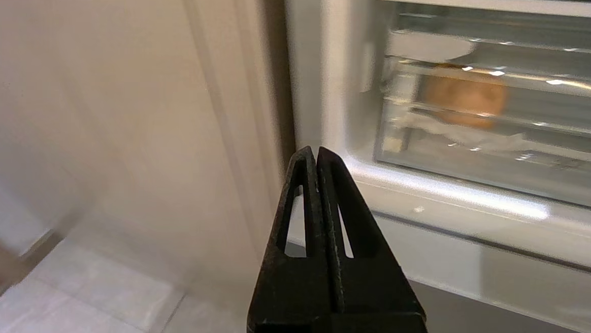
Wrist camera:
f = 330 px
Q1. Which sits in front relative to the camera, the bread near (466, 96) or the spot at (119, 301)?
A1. bread near (466, 96)

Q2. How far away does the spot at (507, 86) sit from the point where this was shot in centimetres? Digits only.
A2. 25.6

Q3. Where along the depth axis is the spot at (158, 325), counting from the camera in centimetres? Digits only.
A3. 106.7

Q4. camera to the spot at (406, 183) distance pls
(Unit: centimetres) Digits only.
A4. 33.4

